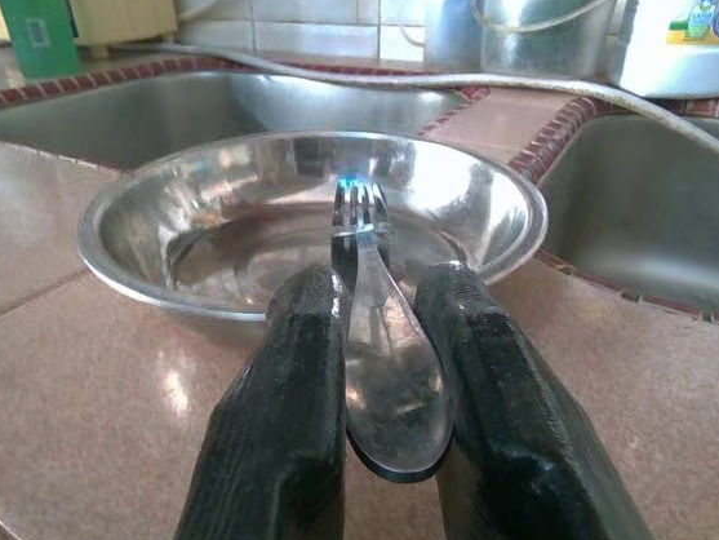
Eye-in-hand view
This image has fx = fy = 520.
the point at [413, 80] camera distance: 19 in.
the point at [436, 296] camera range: 4 in.
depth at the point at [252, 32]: 27 in.
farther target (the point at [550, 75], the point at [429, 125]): The point at [550, 75].
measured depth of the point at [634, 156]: 16 in.
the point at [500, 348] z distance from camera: 3 in.
